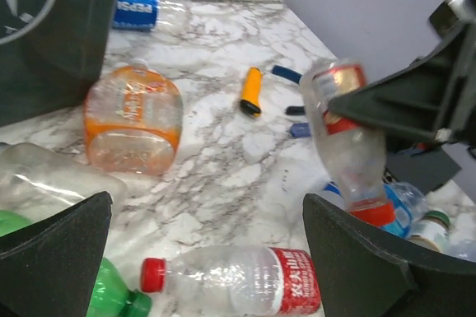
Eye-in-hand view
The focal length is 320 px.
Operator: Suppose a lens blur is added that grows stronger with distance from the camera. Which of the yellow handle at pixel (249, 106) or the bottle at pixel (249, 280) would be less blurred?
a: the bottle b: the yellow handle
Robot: a
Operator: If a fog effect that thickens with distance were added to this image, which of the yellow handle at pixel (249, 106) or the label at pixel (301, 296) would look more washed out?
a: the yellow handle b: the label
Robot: a
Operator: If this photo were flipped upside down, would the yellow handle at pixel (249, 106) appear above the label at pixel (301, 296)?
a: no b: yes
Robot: a
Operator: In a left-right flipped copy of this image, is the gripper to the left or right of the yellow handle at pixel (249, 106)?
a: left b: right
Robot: b
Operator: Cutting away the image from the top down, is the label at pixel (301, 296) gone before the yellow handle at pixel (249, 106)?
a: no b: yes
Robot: a
